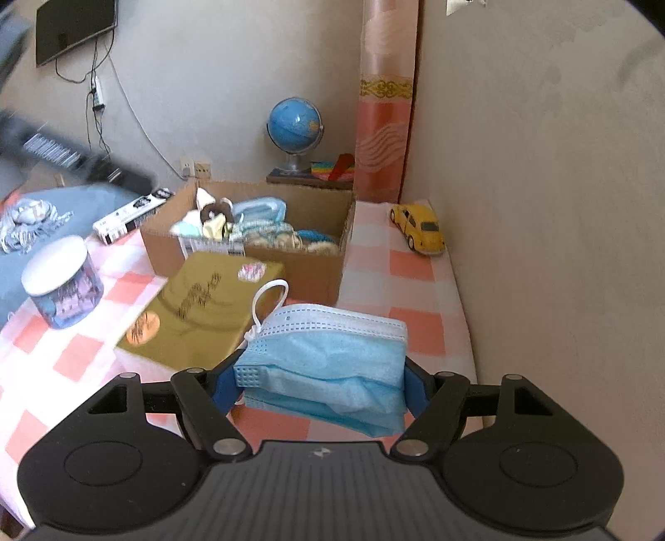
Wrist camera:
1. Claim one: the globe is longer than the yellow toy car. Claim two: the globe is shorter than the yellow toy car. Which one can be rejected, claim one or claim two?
claim two
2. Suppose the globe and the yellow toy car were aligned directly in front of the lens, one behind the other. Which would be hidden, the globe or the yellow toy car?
the globe
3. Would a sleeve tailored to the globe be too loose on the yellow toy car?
yes
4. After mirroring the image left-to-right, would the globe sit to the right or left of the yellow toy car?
right
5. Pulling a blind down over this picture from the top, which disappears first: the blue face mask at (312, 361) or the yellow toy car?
the yellow toy car
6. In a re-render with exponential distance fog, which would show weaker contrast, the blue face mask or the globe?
the globe
